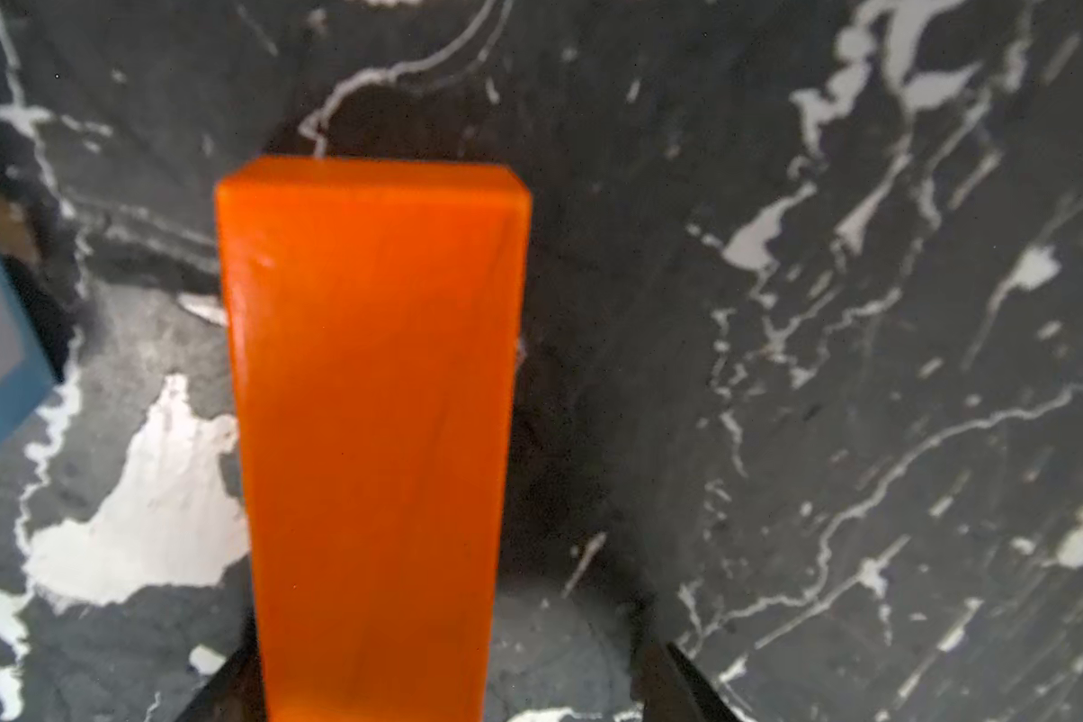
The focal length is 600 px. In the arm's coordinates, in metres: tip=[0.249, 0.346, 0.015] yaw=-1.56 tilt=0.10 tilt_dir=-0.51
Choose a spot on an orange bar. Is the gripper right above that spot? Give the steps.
Orange bar: pixel (326, 389)
Going straight down, the gripper lands at: (464, 676)
Gap right in the picture ~ -0.014 m
Gap up in the picture ~ 0.055 m
Picture right, in the arm's axes = (cos(yaw), sin(yaw)) = (cos(-1.56), sin(-1.56)) = (0.011, -1.000)
Picture up, in the arm's axes = (-sin(yaw), cos(yaw)) = (1.000, 0.011)
Move = gap right * picture right + gap up * picture up = -0.014 * (0.011, -1.000) + 0.055 * (1.000, 0.011) = (0.055, 0.015) m
Goal = tip + move = (0.249, 0.346) + (0.055, 0.015) = (0.304, 0.361) m
Distance to move = sqrt(0.055**2 + 0.015**2) = 0.057 m
Lined up (within 0.02 m)? 0.057 >= 0.02, so no
